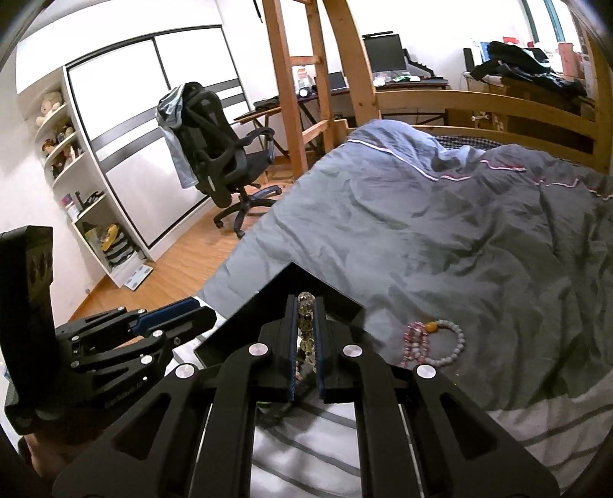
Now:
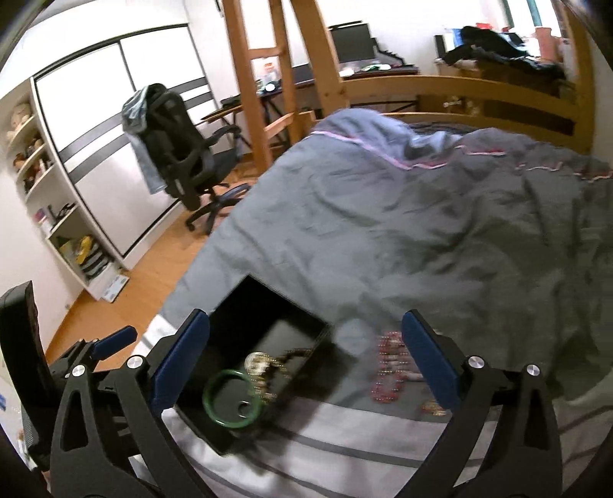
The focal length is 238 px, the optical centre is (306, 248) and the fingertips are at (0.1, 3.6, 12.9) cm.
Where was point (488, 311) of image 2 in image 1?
[501, 310]
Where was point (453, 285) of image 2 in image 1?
[471, 285]
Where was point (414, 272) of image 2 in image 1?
[437, 272]
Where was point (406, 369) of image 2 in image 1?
[427, 356]
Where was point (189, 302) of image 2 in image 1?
[229, 286]
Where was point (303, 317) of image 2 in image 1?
[341, 303]
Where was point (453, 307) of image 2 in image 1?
[470, 304]
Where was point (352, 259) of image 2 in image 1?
[383, 257]
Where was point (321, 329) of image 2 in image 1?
[355, 315]
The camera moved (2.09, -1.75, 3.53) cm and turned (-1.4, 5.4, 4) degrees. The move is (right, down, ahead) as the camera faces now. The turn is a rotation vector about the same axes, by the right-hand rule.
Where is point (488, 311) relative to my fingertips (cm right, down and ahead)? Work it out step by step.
In image 1: (501, 310)
Lens distortion: too large to triangulate
Depth by eye: about 21.6 cm
Right of the camera: about 21.9 cm
Down from the camera: about 7.7 cm
From the fingertips = (right, down, depth) - fingertips = (21.9, 7.7, 21.6) - (0.1, 3.6, 12.9) = (21.8, 4.1, 8.7) cm
Between the fingers? no
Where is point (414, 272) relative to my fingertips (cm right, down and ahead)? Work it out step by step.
In image 1: (437, 272)
Lens distortion: large, but it has little effect on this depth
Without the rotation = (437, 272) rotated by (1.4, -5.4, -4) degrees = (410, 257)
Shift in y = 257 - 272 = -15 px
Pixels from centre = 257 - 248 = 9 px
Depth = (focal length * move down - pixels from centre * move ahead) / shift = (238 * (-1.75) - 9 * 3.53) / (-15) = (-416.5 - 31.77) / (-15) = -448.27 / (-15) = 29.9 cm
Right of the camera: about 14.7 cm
Down from the camera: about 3.3 cm
From the fingertips = (right, down, depth) - fingertips = (14.7, 3.3, 29.9) - (0.1, 3.6, 12.9) = (14.6, -0.3, 17.0) cm
Between the fingers? no
